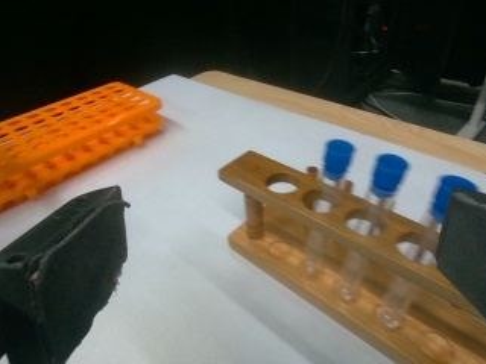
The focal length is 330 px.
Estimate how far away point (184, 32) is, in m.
1.452
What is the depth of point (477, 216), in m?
0.072
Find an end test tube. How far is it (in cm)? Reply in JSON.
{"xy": [403, 290], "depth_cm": 19.0}
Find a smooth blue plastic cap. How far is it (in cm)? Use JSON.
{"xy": [340, 149], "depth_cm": 17.8}
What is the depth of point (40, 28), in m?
0.898
